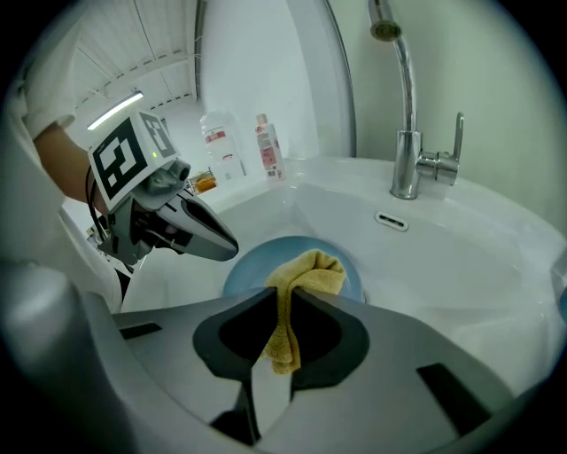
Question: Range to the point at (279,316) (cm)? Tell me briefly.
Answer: The estimated depth of the point at (279,316) from the camera is 10.1 centimeters.

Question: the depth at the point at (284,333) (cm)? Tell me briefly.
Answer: The point at (284,333) appears at a camera distance of 10.0 centimeters.

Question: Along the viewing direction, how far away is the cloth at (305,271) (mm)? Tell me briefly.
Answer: The cloth at (305,271) appears at a camera distance of 114 millimeters.

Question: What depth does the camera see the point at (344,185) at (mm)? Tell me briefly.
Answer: From the viewpoint of this photo, the point at (344,185) is 258 millimeters away.

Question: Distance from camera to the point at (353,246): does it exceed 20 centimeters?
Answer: yep

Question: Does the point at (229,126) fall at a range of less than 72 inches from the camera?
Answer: yep

